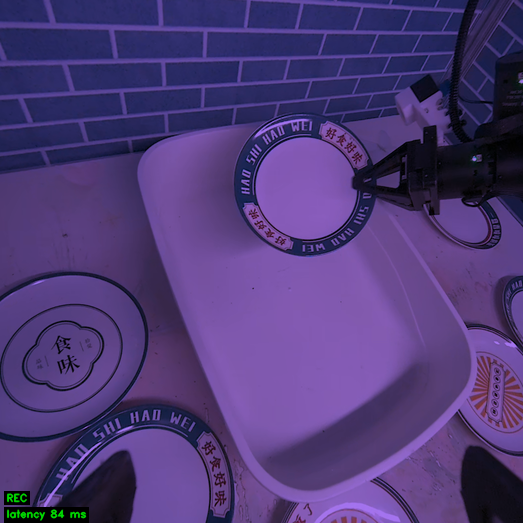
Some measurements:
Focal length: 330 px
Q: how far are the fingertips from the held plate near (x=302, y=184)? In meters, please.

0.358

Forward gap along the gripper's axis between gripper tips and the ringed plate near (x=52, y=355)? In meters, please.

0.240

